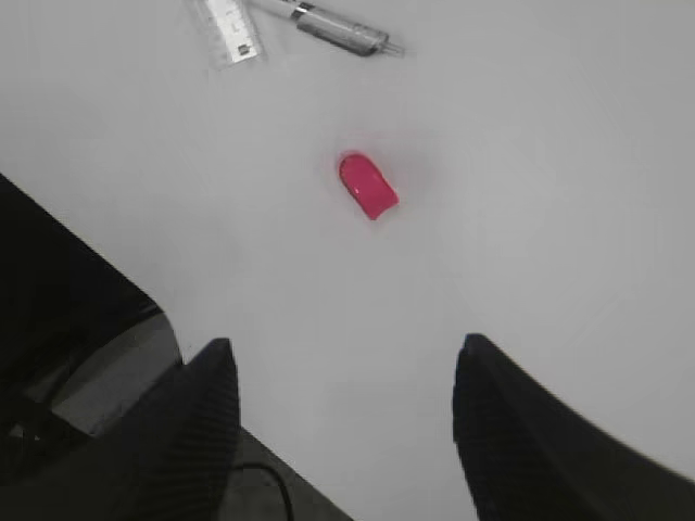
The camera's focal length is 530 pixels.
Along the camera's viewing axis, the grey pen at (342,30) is 28.7 centimeters out.
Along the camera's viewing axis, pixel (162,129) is 29.9 centimeters out.
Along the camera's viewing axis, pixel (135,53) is 29.4 centimeters out.
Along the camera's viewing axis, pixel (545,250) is 31.3 centimeters out.
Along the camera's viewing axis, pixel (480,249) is 31.2 centimeters out.
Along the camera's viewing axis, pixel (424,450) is 32.7 centimeters out.
